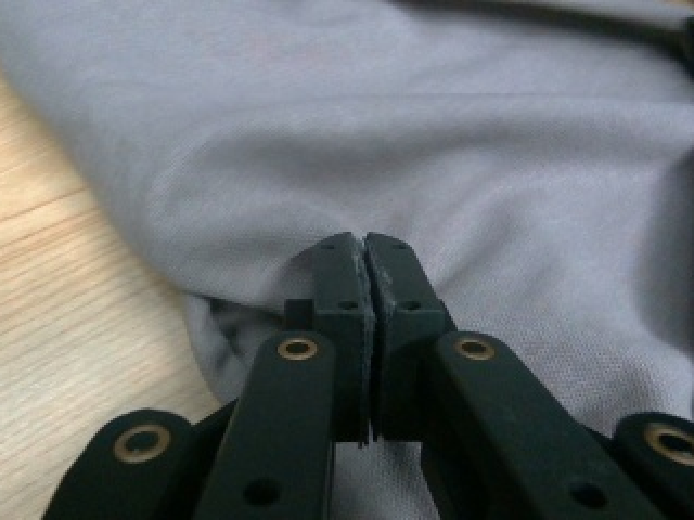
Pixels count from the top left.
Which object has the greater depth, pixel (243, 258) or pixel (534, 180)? pixel (534, 180)
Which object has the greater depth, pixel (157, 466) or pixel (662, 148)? pixel (662, 148)
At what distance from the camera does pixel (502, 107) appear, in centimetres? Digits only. 12.5
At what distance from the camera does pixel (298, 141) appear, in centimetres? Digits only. 10.8
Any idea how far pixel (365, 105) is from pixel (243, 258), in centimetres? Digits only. 5.1
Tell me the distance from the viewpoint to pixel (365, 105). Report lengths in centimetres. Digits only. 11.8
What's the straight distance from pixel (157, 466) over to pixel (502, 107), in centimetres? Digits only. 11.5
